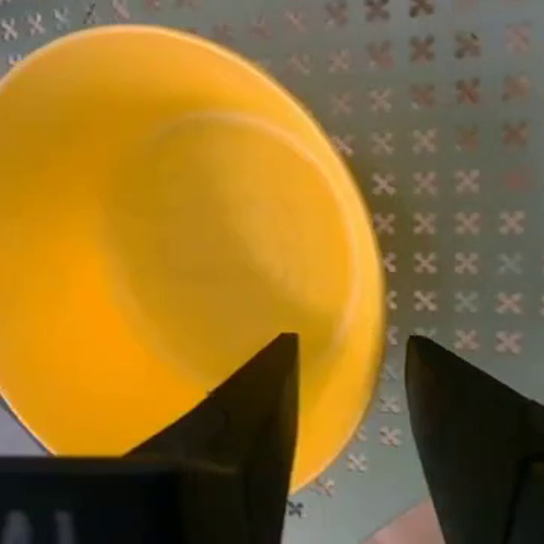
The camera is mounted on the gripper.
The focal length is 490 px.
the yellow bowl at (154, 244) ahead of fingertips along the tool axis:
0.050 m.
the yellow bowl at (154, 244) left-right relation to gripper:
Left.
